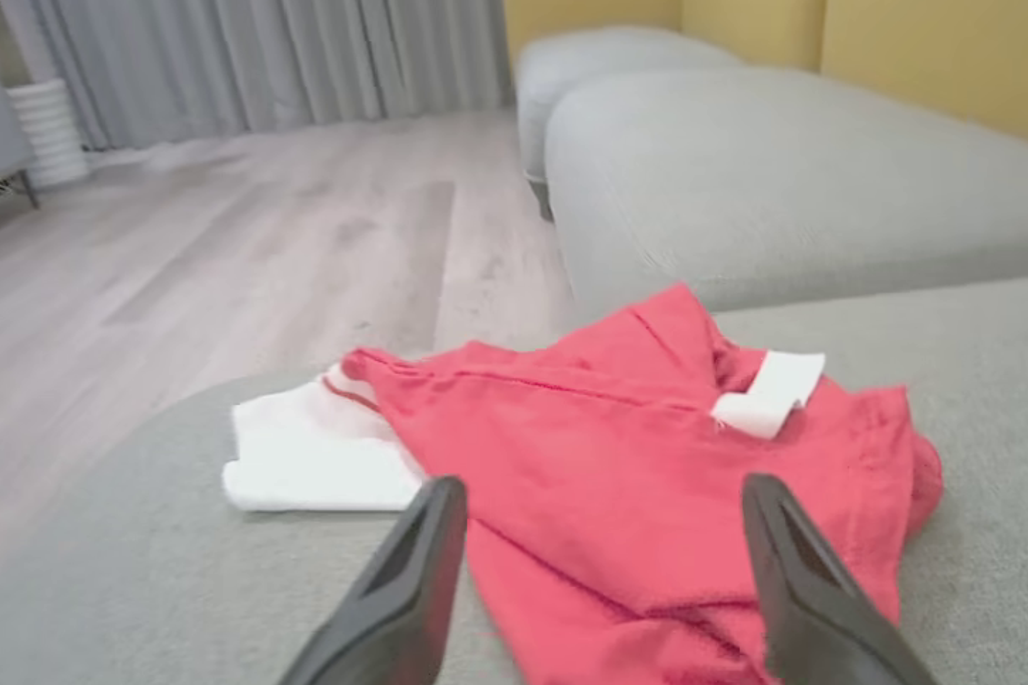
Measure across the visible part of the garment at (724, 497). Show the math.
Actual span ≈ 16.0 cm
Edge pixels: (504, 638), (897, 387)
Span in pixels = √((897 - 504)² + (638 - 387)²) = 466 px
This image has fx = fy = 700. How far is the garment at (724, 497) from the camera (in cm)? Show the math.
Depth = focal length · actual span / span in pixels = 700 · 16.0 / 466 = 24.0 cm
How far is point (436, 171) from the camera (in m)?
2.375
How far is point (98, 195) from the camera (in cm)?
243.1
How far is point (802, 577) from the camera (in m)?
0.087
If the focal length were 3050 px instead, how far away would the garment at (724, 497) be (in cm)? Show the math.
Depth = focal length · actual span / span in pixels = 3050 · 16.0 / 466 = 104.7 cm
